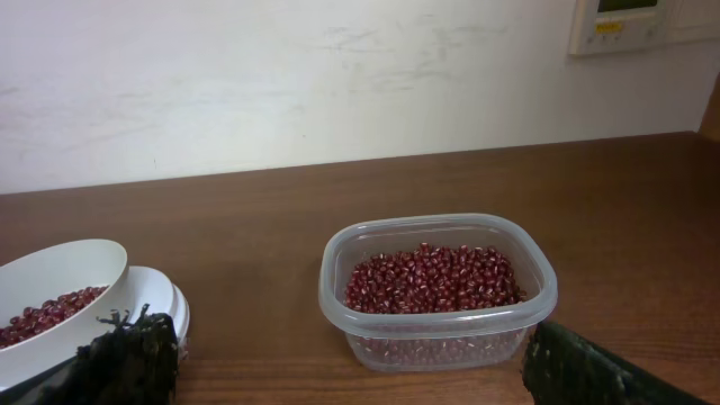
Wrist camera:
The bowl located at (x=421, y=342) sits 0.159 m from the gripper's fingertips.
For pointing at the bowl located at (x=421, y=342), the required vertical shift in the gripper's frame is down.
